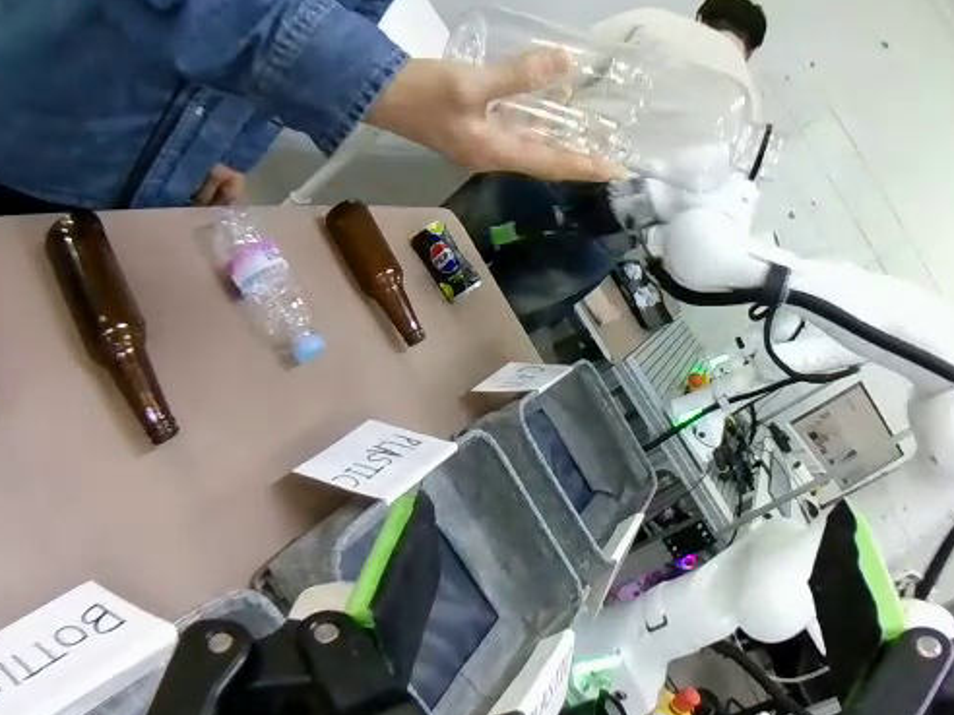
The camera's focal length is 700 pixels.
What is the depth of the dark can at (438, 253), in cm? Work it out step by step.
Actual size ≈ 11.0 cm
Edge pixels: (422, 229), (465, 292)
Size in the image = sqrt((465 - 422)^2 + (292 - 229)^2) = 76 px
Depth = focal length * actual size / size in the image = 700 * 11.0 / 76 = 101.3 cm
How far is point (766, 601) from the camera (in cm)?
86.7
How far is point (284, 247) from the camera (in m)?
0.740
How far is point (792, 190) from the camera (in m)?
3.329
